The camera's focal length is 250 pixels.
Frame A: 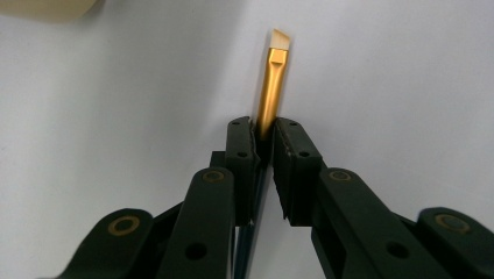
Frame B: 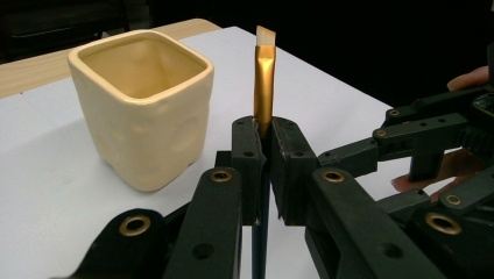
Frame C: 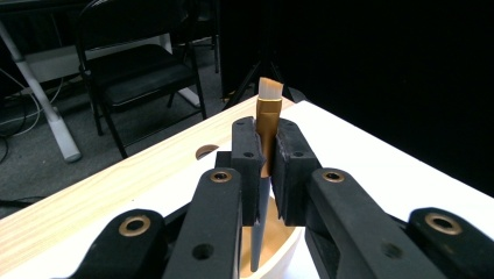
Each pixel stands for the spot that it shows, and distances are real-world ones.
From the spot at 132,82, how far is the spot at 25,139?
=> About 31.0 inches.
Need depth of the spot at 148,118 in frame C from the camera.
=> About 57.5 inches.
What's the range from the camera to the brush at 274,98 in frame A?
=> About 3.9 inches.
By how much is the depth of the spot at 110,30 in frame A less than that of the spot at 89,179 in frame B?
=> 5.3 inches.
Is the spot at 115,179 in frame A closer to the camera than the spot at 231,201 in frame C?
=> No.
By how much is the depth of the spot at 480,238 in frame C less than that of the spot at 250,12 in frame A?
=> 1.5 inches.
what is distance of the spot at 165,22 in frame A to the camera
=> About 3.7 inches.
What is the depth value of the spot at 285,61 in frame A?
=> About 3.8 inches.
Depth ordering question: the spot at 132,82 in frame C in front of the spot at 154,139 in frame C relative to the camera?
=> Yes.
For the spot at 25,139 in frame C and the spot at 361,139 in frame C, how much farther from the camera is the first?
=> About 32.5 inches.
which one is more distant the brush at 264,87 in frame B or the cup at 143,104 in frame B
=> The cup.
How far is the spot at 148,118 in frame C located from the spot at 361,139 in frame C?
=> About 50.1 inches.
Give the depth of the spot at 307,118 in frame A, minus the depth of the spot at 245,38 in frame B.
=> -15.4 inches.
